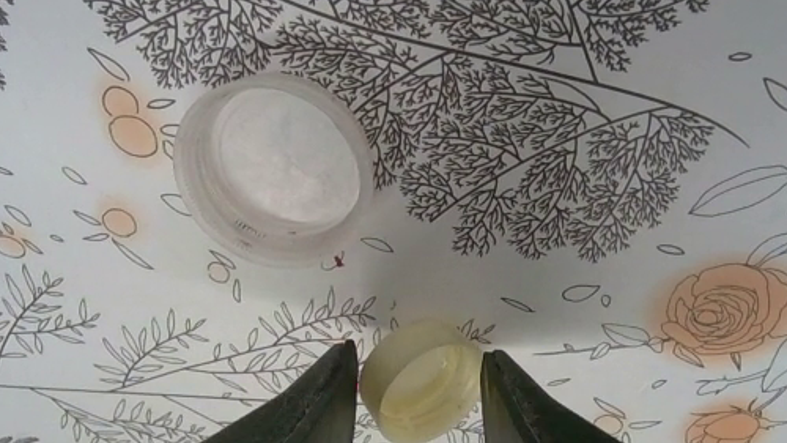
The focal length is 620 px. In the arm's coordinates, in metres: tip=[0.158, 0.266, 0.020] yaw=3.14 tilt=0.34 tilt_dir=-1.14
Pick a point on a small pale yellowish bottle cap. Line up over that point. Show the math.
Small pale yellowish bottle cap: at (422, 374)
Going straight down, the gripper lands at: (417, 359)
Gap right in the picture ≈ 0.002 m
Gap up in the picture ≈ 0.001 m
Picture right, in the arm's axes = (cos(yaw), sin(yaw)) = (cos(3.14), sin(3.14)) = (-1.000, 0.002)
Picture up, in the arm's axes = (-sin(yaw), cos(yaw)) = (-0.002, -1.000)
Move = gap right × picture right + gap up × picture up = 0.002 × (-1.000, 0.002) + 0.001 × (-0.002, -1.000) = (-0.002, -0.001) m
New position = tip + move = (0.158, 0.266) + (-0.002, -0.001) = (0.156, 0.265) m
Distance to move = √((-0.002)² + (-0.001)²) = 0.002 m
Lined up to begin with (within 0.02 m)? 0.002 < 0.02, so yes
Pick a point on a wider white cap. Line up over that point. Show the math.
Wider white cap: at (273, 169)
Going straight down, the gripper lands at: (417, 359)
Gap right in the picture ≈ -0.031 m
Gap up in the picture ≈ 0.046 m
Picture right, in the arm's axes = (cos(yaw), sin(yaw)) = (cos(3.14), sin(3.14)) = (-1.000, 0.002)
Picture up, in the arm's axes = (-sin(yaw), cos(yaw)) = (-0.002, -1.000)
Move = gap right × picture right + gap up × picture up = -0.031 × (-1.000, 0.002) + 0.046 × (-0.002, -1.000) = (0.031, -0.046) m
New position = tip + move = (0.158, 0.266) + (0.031, -0.046) = (0.189, 0.220) m
Distance to move = √(0.031² + (-0.046)²) = 0.055 m
Lined up to begin with (within 0.02 m)? 0.055 ≥ 0.02, so no
